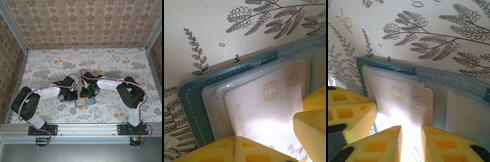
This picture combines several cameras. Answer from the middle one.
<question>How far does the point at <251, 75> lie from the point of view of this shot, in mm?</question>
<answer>approximately 86 millimetres</answer>
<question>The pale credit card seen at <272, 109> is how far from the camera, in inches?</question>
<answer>approximately 3.9 inches</answer>
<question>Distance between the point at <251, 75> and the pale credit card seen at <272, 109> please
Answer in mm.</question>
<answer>approximately 26 millimetres</answer>
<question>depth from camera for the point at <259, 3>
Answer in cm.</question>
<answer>approximately 8.2 centimetres</answer>
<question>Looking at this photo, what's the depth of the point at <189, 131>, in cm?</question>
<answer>approximately 8.6 centimetres</answer>
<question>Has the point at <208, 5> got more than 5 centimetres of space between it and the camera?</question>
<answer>yes</answer>
